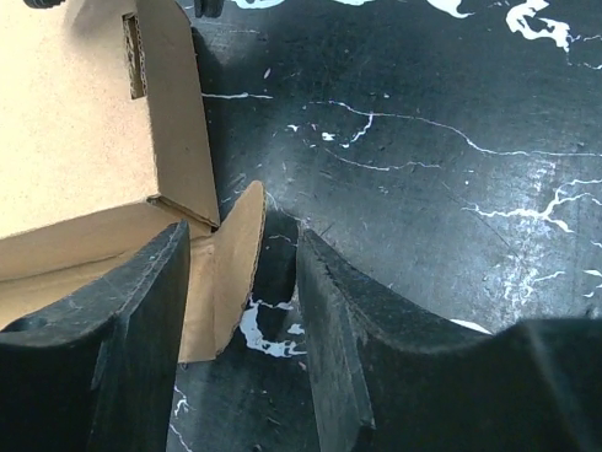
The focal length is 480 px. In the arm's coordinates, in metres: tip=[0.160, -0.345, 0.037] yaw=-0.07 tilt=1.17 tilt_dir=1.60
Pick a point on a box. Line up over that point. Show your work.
Box: at (36, 143)
Going straight down, the gripper lands at: (240, 241)
Offset right in the image: about -0.057 m
Offset up in the image: about 0.028 m
Image right, in the arm's axes = (cos(yaw), sin(yaw)) = (cos(-0.07), sin(-0.07)) = (0.998, -0.070)
Image up, in the arm's axes = (-sin(yaw), cos(yaw)) = (0.070, 0.998)
Move = offset right * image right + offset up * image up = -0.057 * (0.998, -0.070) + 0.028 * (0.070, 0.998) = (-0.055, 0.032) m
Target = tip + move = (0.160, -0.345) + (-0.055, 0.032) = (0.105, -0.313) m
Length of the move = sqrt((-0.055)^2 + 0.032^2) = 0.064 m
Already lined up (within 0.02 m)? 0.064 >= 0.02, so no
